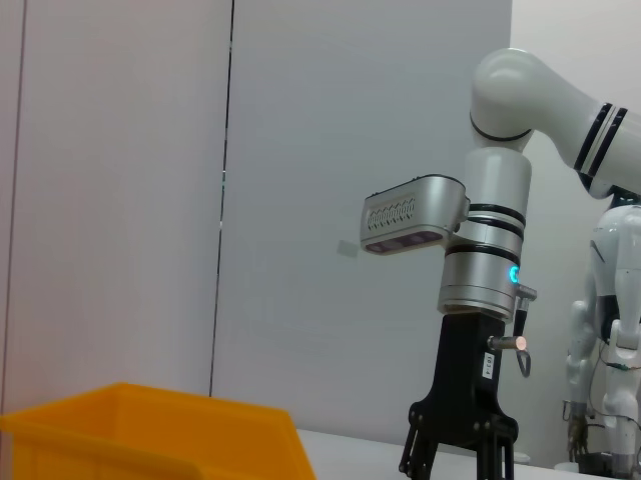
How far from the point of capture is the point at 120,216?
67.2cm

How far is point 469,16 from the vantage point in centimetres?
82.7

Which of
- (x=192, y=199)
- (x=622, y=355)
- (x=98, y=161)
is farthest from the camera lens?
(x=622, y=355)

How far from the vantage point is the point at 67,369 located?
1.990 ft

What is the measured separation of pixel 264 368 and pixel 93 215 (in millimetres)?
369

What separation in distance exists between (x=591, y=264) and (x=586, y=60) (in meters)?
0.886

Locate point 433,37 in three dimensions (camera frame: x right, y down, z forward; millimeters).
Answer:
(163, -280, 837)

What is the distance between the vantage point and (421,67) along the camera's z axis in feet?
2.756

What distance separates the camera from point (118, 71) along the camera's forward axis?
25.80 inches

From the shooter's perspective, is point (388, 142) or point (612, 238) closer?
point (388, 142)

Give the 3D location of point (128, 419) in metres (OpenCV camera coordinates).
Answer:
(-0.174, 0.167, 0.579)

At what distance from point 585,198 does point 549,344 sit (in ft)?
1.951

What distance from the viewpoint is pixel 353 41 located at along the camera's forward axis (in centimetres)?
86.4

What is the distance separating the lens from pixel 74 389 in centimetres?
61.9

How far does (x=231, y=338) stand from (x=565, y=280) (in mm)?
1891

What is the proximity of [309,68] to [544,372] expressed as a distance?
6.504 feet

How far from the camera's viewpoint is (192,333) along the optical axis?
0.847 m

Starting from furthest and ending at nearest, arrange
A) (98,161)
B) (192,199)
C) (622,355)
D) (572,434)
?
1. (572,434)
2. (622,355)
3. (192,199)
4. (98,161)

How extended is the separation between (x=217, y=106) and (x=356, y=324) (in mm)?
370

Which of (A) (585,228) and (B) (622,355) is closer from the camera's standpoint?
(B) (622,355)

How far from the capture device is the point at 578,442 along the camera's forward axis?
86.35 inches

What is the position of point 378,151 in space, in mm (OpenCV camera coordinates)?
(90, -128, 852)
